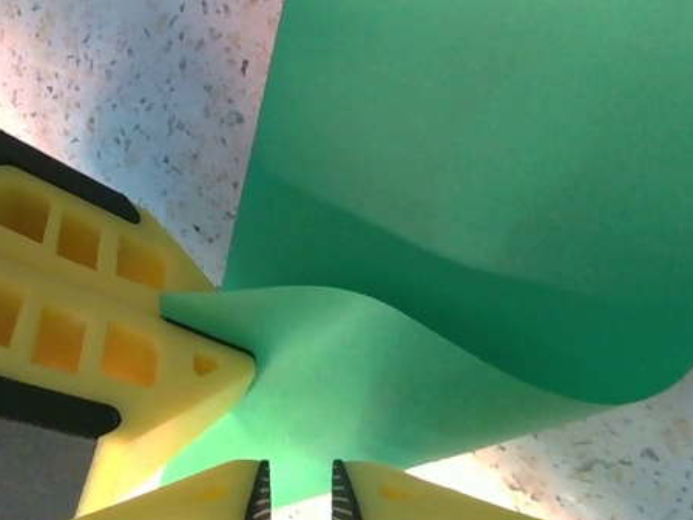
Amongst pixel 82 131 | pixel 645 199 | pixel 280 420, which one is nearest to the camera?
pixel 645 199

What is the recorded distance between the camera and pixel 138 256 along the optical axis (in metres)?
0.111

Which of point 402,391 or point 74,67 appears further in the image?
point 74,67

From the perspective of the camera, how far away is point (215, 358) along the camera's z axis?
0.358ft

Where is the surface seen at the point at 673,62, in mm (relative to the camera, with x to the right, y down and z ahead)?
(51, -31, 98)

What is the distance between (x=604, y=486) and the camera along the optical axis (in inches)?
4.17

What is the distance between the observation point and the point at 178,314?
0.107 meters

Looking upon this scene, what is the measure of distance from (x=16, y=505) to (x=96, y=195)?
55 millimetres

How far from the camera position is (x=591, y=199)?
0.105 meters

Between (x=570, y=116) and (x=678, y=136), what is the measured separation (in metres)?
0.016

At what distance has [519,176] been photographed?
11.0 centimetres

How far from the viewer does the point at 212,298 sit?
0.350 ft

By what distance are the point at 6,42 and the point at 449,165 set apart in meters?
0.157

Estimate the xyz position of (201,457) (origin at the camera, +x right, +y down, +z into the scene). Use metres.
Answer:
(-0.035, 0.047, 0.141)

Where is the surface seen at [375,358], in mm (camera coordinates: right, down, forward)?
(5, 19, 114)

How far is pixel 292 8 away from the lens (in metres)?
0.132

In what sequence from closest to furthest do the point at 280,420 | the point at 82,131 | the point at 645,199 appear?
the point at 645,199 < the point at 280,420 < the point at 82,131

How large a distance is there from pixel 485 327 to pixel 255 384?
0.047 m

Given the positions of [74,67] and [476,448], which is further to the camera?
[74,67]

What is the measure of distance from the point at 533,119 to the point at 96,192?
0.262 feet

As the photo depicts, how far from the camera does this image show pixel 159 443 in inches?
3.84

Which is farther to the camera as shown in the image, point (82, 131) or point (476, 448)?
point (82, 131)

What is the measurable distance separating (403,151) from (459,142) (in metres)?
0.011
